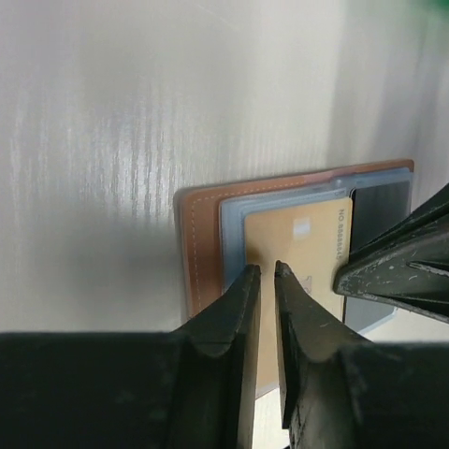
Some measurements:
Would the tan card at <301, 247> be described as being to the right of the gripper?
yes

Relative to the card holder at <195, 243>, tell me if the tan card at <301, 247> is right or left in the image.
right

